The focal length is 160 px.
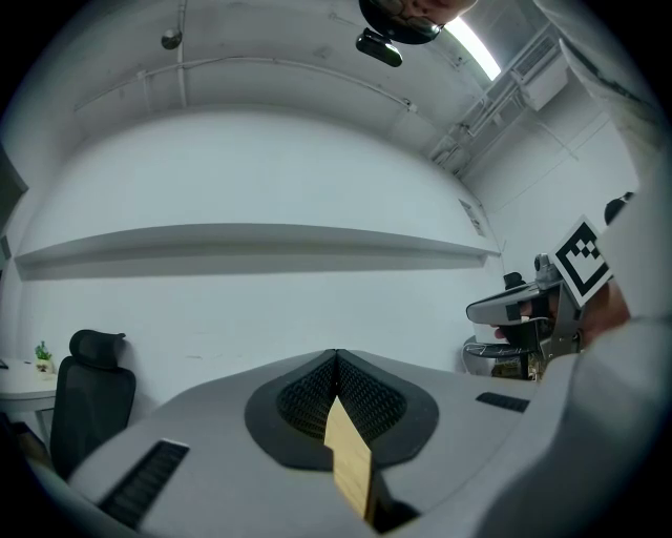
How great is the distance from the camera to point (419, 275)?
1034mm

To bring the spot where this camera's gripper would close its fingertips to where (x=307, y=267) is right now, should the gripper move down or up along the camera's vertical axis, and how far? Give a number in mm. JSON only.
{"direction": "up", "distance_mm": 65}

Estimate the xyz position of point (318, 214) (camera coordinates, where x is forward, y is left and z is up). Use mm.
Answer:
(706, 79, 253)

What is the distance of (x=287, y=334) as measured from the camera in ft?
2.05

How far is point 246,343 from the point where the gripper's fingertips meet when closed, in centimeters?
62.6

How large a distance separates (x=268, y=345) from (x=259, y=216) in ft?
1.73

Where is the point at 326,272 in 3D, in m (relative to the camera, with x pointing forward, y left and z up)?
(0.792, 0.049, -0.015)

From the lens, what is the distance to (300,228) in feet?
2.24

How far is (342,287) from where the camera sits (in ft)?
2.61

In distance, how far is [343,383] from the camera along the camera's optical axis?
0.320 feet

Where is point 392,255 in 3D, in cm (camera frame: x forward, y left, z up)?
(100.3, -37.0, 9.1)

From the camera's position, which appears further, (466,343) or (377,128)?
(377,128)

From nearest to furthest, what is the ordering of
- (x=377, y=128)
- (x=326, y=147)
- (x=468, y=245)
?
(x=326, y=147), (x=468, y=245), (x=377, y=128)

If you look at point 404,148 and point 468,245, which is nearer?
point 468,245

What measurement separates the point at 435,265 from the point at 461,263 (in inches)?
19.94

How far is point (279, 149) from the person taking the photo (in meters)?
0.81

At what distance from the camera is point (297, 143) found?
89.3 cm

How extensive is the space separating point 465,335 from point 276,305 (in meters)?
1.41

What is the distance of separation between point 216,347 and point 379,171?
1.46m

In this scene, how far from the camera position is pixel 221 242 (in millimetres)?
646

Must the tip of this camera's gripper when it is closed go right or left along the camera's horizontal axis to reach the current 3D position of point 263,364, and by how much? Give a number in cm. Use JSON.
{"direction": "left", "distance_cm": 29.7}

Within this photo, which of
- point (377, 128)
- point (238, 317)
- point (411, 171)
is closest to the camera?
point (238, 317)

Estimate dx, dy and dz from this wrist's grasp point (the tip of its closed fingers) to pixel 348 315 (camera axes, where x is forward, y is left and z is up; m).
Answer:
(0.639, -0.052, -0.170)

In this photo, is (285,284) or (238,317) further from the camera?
(285,284)

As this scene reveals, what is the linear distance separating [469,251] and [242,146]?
2.15 meters

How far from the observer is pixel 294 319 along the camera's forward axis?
0.66 meters

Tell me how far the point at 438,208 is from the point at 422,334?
1.09 meters
